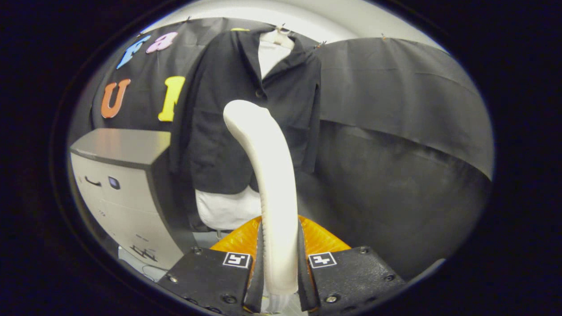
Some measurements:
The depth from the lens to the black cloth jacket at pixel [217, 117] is 32.1 centimetres.
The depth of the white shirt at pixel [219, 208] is 37.3 centimetres.
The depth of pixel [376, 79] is 44.3 centimetres.
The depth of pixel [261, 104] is 35.9 centimetres.
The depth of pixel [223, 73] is 28.8 centimetres.
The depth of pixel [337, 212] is 68.0 centimetres.
